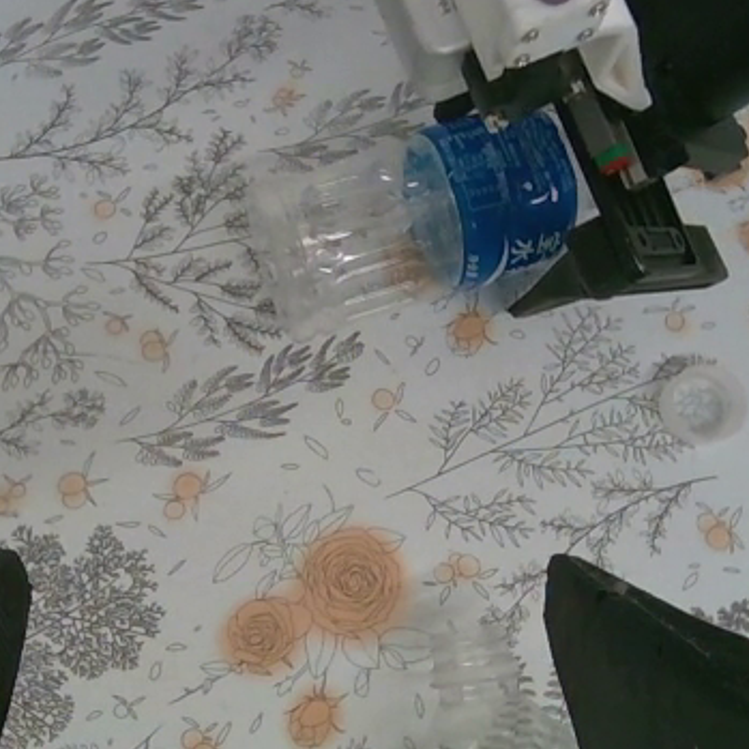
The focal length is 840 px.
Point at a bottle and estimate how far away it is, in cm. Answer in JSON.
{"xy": [462, 204], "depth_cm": 31.0}
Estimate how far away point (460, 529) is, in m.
0.348
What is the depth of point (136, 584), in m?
0.343
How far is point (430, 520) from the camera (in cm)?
34.8
